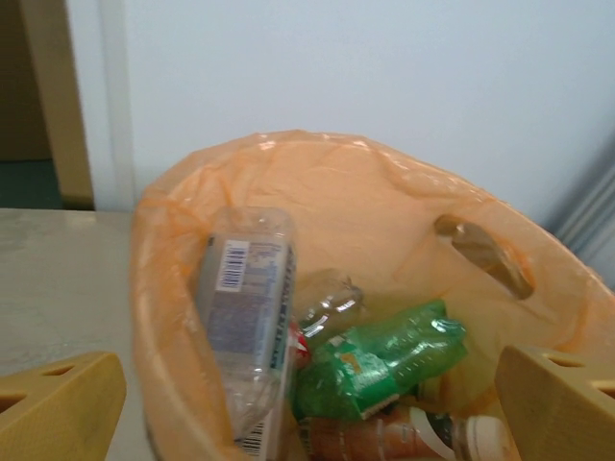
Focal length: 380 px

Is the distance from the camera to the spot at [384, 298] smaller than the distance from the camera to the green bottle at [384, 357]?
no
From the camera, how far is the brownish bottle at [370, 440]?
approx. 26.9 centimeters
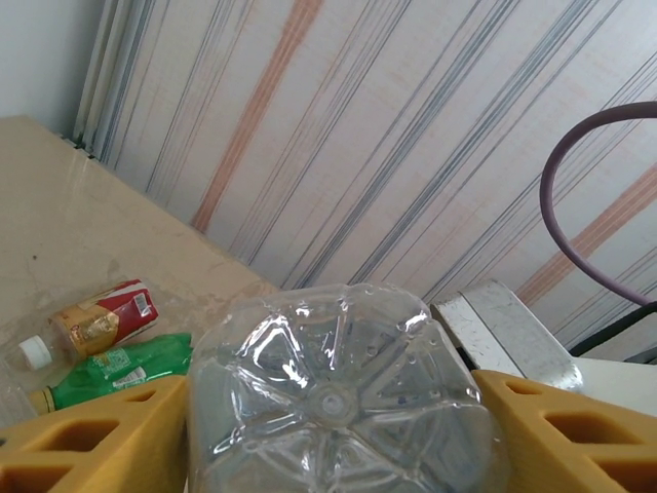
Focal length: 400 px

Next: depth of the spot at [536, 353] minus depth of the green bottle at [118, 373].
approx. -29.7 centimeters
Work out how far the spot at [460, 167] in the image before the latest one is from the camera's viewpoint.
approx. 73.8 centimeters
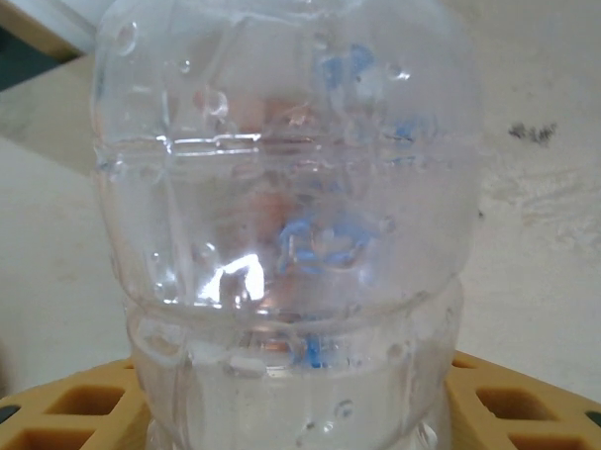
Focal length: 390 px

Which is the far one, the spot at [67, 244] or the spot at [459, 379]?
the spot at [67, 244]
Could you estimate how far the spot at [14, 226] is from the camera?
approx. 56.5 centimeters
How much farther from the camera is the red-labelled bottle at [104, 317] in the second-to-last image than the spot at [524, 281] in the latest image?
12.8 centimeters
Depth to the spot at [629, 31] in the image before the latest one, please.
approx. 47.7 centimeters
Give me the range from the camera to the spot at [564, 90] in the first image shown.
approx. 67.1 centimeters
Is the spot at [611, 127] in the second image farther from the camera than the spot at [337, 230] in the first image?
yes
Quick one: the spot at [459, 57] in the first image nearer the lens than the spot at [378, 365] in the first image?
no
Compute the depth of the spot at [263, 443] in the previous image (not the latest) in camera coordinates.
approx. 6.9 centimeters
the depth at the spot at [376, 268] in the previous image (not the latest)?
approx. 69.0 centimeters
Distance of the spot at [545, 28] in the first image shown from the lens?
approx. 58.9 centimeters
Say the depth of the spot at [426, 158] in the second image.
approx. 59.7 centimeters
